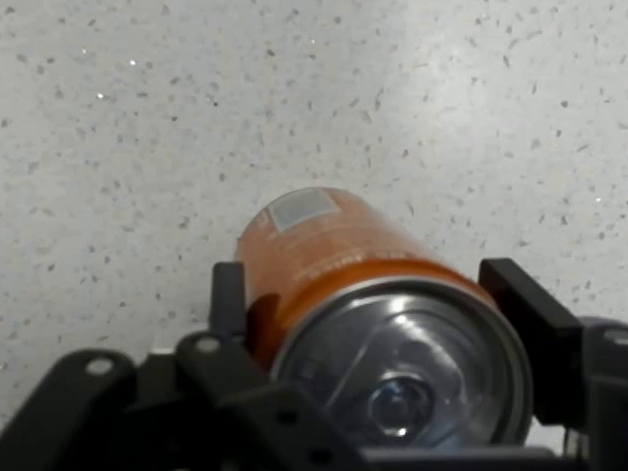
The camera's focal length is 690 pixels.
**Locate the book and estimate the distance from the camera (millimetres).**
I can't tell, because I don't see any book.

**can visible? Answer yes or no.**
yes

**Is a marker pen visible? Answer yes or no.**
no

